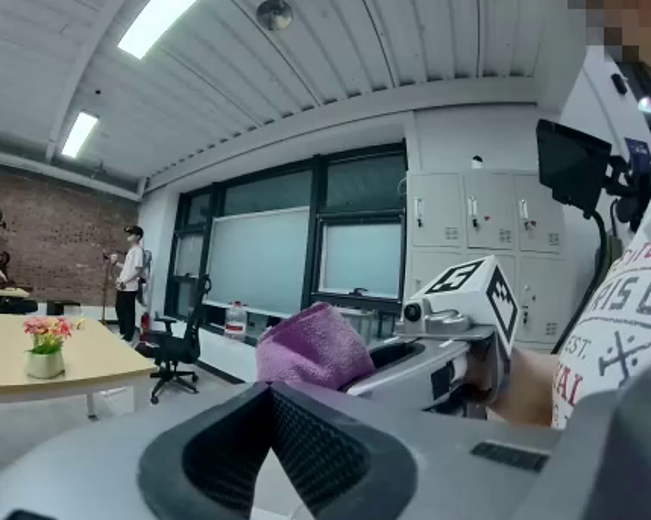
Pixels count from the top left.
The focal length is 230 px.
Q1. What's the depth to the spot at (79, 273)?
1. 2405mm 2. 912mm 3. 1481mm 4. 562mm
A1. 1

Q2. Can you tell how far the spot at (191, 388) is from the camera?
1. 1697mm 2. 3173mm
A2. 1

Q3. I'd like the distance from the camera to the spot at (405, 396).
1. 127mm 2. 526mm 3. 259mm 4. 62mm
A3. 1

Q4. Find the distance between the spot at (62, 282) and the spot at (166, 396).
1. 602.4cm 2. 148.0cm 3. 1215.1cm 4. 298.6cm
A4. 4

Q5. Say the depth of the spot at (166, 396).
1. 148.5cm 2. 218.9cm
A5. 1

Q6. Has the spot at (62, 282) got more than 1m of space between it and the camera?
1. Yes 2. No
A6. 1

